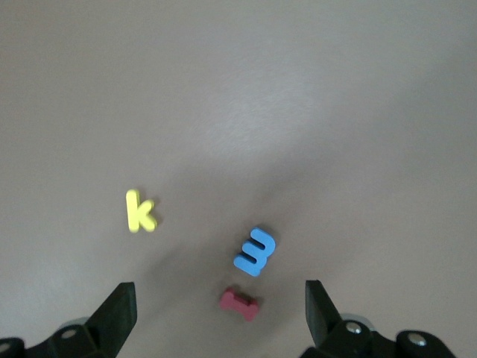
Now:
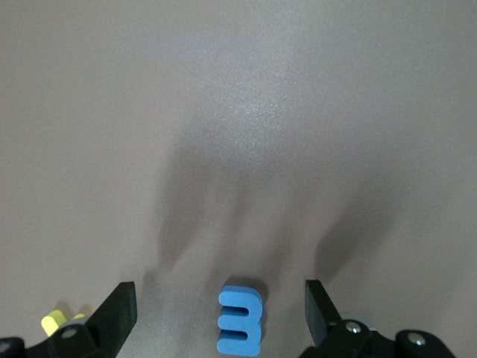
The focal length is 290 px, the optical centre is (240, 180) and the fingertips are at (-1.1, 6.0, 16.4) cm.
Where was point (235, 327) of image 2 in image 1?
[253, 254]
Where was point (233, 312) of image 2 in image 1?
[255, 245]
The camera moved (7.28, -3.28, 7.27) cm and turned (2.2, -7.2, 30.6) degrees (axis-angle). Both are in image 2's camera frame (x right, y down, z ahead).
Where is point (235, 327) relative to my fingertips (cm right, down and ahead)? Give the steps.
In image 1: (253, 254)
Lens distortion: small
Without the rotation = (253, 254) rotated by (-2.2, 7.2, -30.6) degrees = (329, 240)
Shift in x = 329 - 235 = 94 px
Pixels from centre = 329 - 240 = 89 px
Depth = (focal length * move right - pixels from centre * move ahead) / shift = (290 * 7.28 - 89 * 7.27) / 94 = (2111.2 - 647.03) / 94 = 1464.17 / 94 = 15.6 cm
Right of the camera = (x - centre x) * depth / focal length = (235 - 240) * 15.6 / 290 = -0.3 cm
Down from the camera = (y - centre y) * depth / focal length = (327 - 180) * 15.6 / 290 = 7.9 cm
From the fingertips = (right, down, depth) - fingertips = (-0.3, 7.9, 15.6) - (-1.1, 6.0, 16.4) = (0.8, 1.9, -0.8) cm
Between the fingers? no
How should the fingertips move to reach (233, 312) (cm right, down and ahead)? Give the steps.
In image 1: (255, 245)
Lens distortion: small
Without the rotation = (255, 245) rotated by (-2.2, 7.2, -30.6) degrees = (326, 231)
Shift in x = 326 - 233 = 93 px
Pixels from centre = 326 - 240 = 86 px
Depth = (focal length * move right - pixels from centre * move ahead) / shift = (290 * 7.28 - 86 * 7.27) / 93 = (2111.2 - 625.22) / 93 = 1485.98 / 93 = 16.0 cm
Right of the camera = (x - centre x) * depth / focal length = (233 - 240) * 16.0 / 290 = -0.4 cm
Down from the camera = (y - centre y) * depth / focal length = (312 - 180) * 16.0 / 290 = 7.3 cm
From the fingertips = (right, down, depth) - fingertips = (-0.4, 7.3, 16.0) - (-1.1, 6.0, 16.4) = (0.7, 1.3, -0.4) cm
Between the fingers? maybe
